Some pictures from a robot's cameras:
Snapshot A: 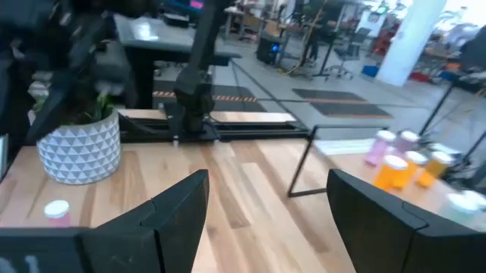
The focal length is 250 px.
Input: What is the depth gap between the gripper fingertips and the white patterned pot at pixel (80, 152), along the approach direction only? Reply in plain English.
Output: About 28.3 centimetres along the axis.
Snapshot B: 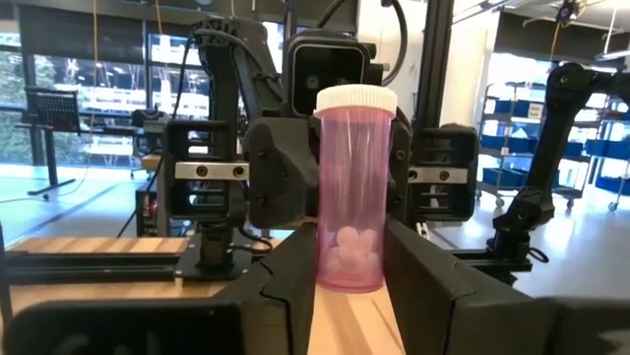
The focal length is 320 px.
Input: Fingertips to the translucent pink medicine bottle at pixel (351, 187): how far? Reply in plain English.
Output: I'd put it at 2.1 centimetres.
